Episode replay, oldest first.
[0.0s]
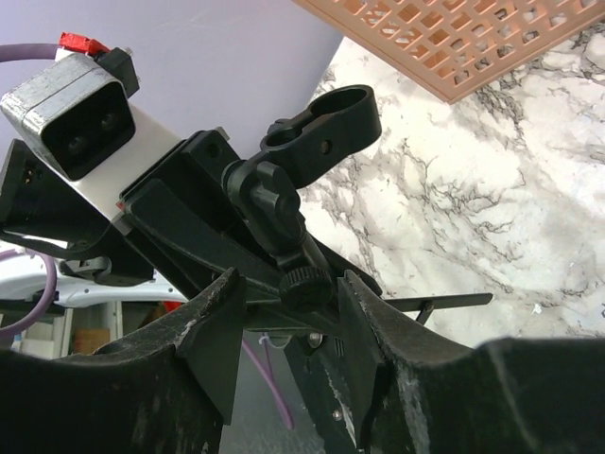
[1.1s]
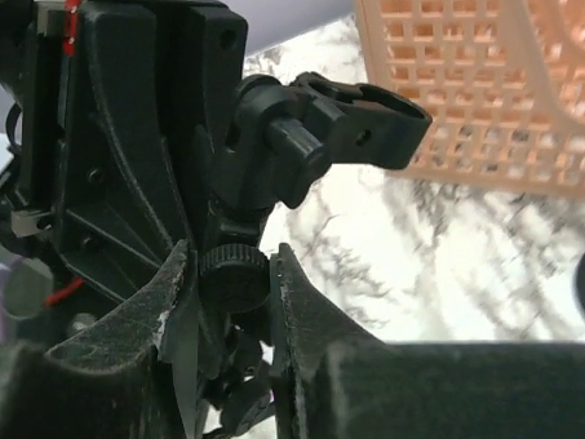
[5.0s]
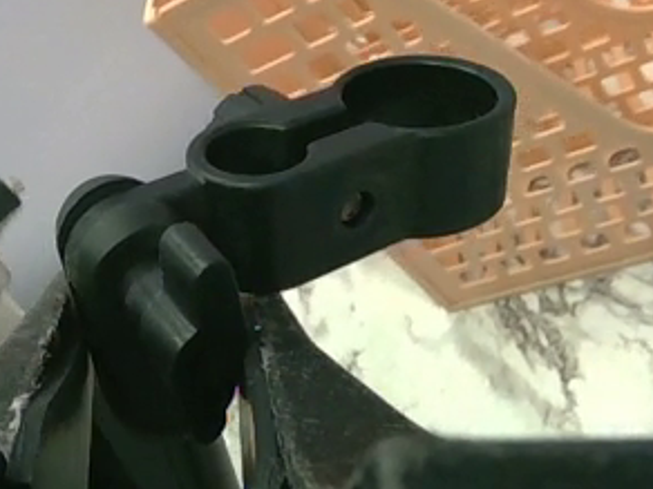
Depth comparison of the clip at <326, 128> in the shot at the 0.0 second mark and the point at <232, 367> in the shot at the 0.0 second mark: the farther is the clip at <326, 128> in the shot at the 0.0 second mark.
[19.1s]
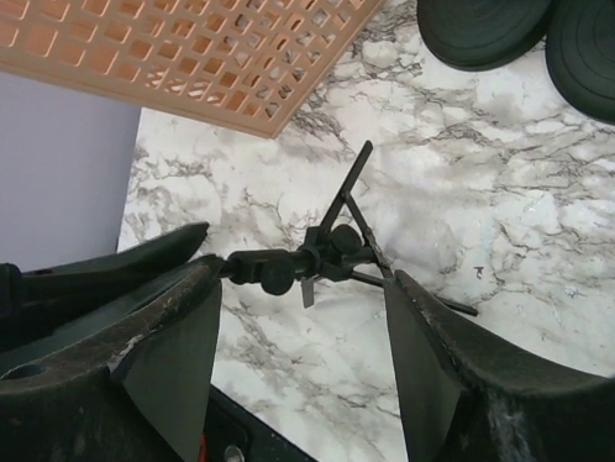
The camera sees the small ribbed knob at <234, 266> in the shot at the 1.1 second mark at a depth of 5.5 inches.
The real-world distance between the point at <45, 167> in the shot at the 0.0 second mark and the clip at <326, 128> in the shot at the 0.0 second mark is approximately 6.8 inches.
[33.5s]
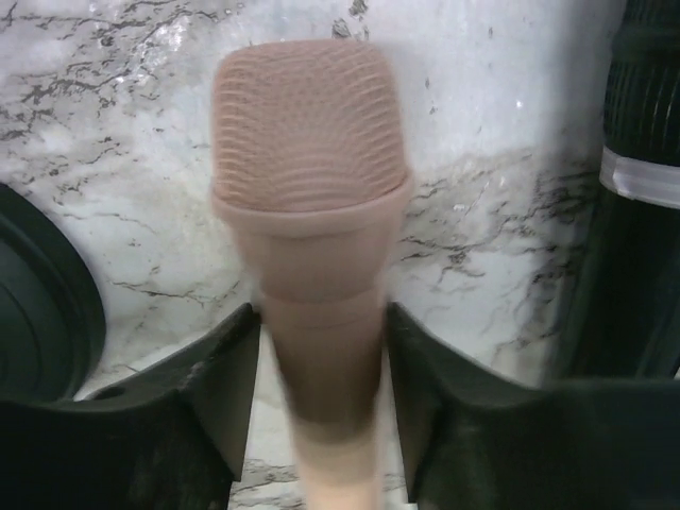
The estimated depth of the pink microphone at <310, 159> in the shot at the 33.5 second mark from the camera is 4.2 inches.
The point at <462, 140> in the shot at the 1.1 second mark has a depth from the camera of 16.9 inches.
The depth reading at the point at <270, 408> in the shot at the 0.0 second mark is 22.0 inches.
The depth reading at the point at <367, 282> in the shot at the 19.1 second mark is 15.4 inches.
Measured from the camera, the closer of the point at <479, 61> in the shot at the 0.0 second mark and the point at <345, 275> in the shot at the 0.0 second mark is the point at <345, 275> in the shot at the 0.0 second mark.
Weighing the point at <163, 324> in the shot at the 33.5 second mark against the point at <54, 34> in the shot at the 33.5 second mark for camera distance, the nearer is the point at <54, 34> in the shot at the 33.5 second mark.
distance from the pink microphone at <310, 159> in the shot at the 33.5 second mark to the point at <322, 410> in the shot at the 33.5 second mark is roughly 3.3 inches
